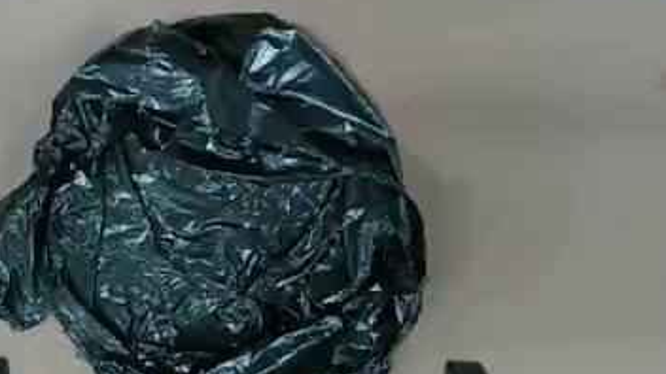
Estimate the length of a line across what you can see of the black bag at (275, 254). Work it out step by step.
Actual size ≈ 33.1 cm
Edge pixels: (45, 137), (413, 324)
Size in the image = sqrt((413 - 45)^2 + (324 - 137)^2) = 413 px
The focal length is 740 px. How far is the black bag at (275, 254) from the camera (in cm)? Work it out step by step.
Depth = focal length * actual size / size in the image = 740 * 33.1 / 413 = 59.3 cm
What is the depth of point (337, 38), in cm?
57.8
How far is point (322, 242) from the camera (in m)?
0.622
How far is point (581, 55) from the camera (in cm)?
58.3
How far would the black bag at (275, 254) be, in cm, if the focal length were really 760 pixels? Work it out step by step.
Depth = focal length * actual size / size in the image = 760 * 33.1 / 413 = 60.9 cm
